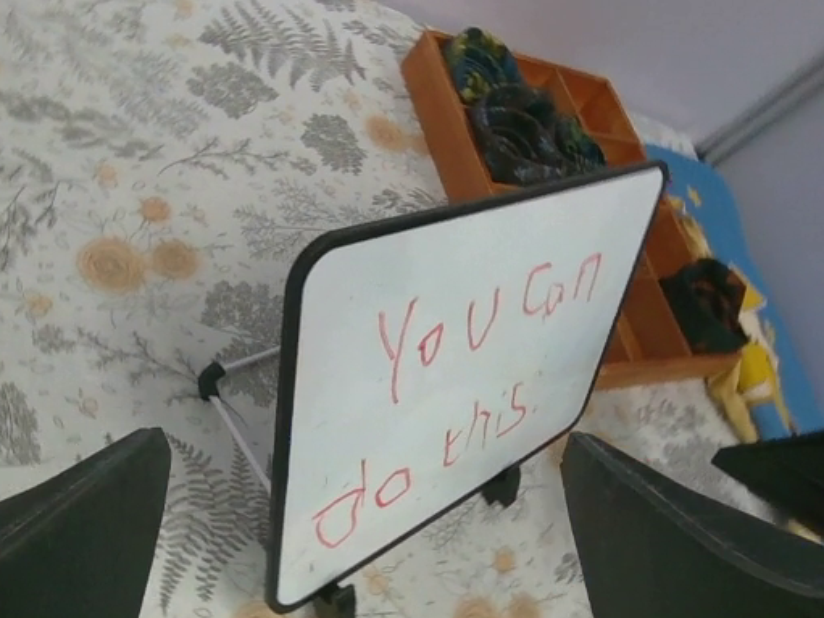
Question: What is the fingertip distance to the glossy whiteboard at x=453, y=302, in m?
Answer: about 0.189 m

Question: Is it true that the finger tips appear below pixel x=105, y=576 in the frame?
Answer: no

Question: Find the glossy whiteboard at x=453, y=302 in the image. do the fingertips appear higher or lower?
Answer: lower

